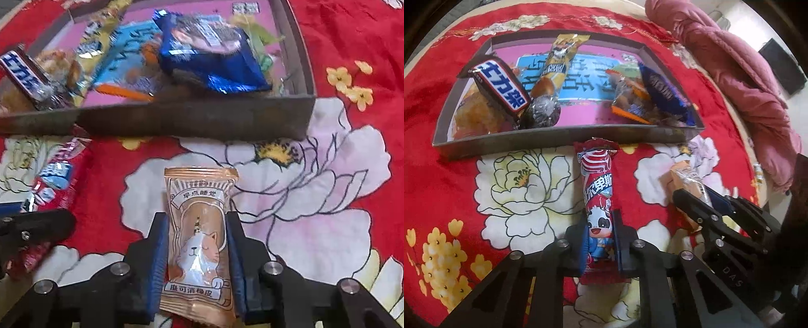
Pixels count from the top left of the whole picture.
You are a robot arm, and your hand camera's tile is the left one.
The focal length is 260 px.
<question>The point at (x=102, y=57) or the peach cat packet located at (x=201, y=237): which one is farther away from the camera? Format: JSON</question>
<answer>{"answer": "point at (x=102, y=57)"}</answer>
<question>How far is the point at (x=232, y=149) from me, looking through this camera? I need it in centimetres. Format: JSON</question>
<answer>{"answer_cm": 15.8}</answer>
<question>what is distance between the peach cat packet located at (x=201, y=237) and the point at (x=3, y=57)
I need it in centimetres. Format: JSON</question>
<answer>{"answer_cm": 22.3}</answer>
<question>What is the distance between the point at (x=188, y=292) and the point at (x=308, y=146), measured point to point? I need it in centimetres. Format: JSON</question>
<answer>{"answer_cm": 10.9}</answer>
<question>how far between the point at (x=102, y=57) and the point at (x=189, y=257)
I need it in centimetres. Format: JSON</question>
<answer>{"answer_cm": 19.8}</answer>
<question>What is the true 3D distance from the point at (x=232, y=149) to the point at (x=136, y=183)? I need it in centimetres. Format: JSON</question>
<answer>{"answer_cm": 6.3}</answer>
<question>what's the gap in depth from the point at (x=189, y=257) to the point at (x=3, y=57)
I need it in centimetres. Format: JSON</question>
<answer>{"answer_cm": 6.6}</answer>
